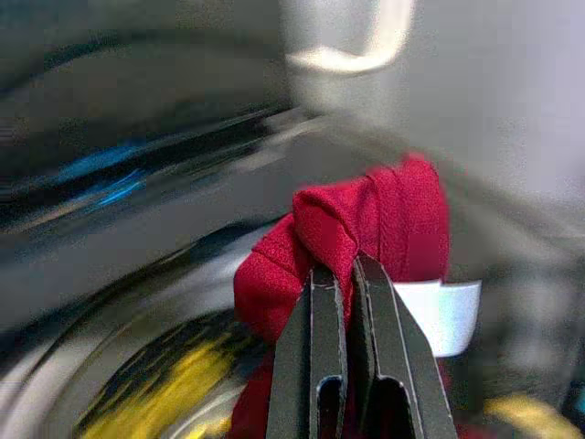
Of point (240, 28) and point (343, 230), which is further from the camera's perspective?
point (240, 28)

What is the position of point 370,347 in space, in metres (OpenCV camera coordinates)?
(0.015, 0.025, 0.073)

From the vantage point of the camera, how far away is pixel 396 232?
11.4cm

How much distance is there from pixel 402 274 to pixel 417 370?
0.05m

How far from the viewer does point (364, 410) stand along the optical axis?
0.233 feet

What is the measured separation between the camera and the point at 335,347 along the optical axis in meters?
0.07

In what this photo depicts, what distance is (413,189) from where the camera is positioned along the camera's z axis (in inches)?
4.74

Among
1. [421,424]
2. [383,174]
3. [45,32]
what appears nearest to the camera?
[421,424]

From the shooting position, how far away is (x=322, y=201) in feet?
0.35

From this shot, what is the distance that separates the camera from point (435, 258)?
0.401ft

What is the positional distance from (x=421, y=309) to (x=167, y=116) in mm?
282

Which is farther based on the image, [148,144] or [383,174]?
[148,144]

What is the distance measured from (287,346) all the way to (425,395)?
0.088 ft

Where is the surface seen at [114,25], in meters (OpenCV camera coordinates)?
(-0.128, -0.138, 0.264)

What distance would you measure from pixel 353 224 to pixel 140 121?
26.6 cm

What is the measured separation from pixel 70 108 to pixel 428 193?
264 millimetres

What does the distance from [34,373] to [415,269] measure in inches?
13.13

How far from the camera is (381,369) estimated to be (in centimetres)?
6.7

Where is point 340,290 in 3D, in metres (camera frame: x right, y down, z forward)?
(0.010, 0.017, 0.086)

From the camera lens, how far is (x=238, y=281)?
125mm

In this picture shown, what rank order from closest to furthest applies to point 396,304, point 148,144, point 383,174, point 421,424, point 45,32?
point 421,424
point 396,304
point 383,174
point 45,32
point 148,144

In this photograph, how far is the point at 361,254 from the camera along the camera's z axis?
3.79 inches

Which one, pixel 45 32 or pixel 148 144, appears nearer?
pixel 45 32
